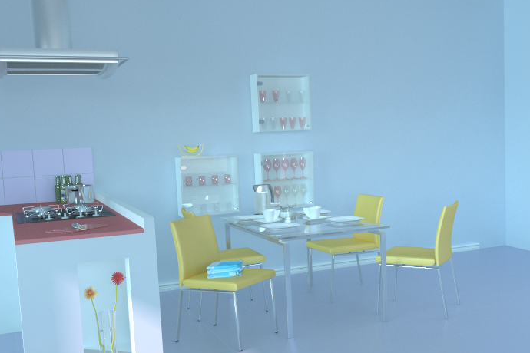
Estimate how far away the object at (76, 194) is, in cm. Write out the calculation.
Edges: (65, 194), (94, 194)
Real span ≈ 17.2 cm
Span in pixels = 94 - 65 = 29 px
Focal length ≈ 680 px
Distance from the camera = focal length × real span / span in pixels = 680 × 17.2 / 29 = 403.3 cm
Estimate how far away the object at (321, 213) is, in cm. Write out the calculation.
Edges: (294, 212), (331, 212)
Real span ≈ 25.9 cm
Span in pixels = 331 - 294 = 37 px
Distance from the camera = focal length × real span / span in pixels = 680 × 25.9 / 37 = 476.0 cm
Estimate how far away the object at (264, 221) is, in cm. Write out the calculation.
Edges: (252, 221), (284, 221)
Real span ≈ 20.7 cm
Span in pixels = 284 - 252 = 32 px
Distance from the camera = focal length × real span / span in pixels = 680 × 20.7 / 32 = 439.9 cm
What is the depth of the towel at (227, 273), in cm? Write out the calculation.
Edges: (207, 274), (242, 270)
Real span ≈ 20.3 cm
Span in pixels = √((242 - 207)² + (274 - 270)²) = 35 px
Distance from the camera = focal length × real span / span in pixels = 680 × 20.3 / 35 = 394.4 cm
